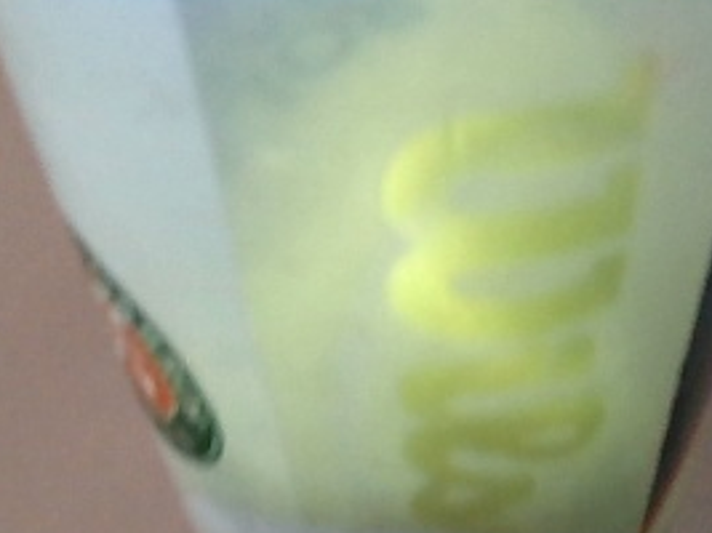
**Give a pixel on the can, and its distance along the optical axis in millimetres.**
column 417, row 163, 69 mm

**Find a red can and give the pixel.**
The camera can't see the red can from here.

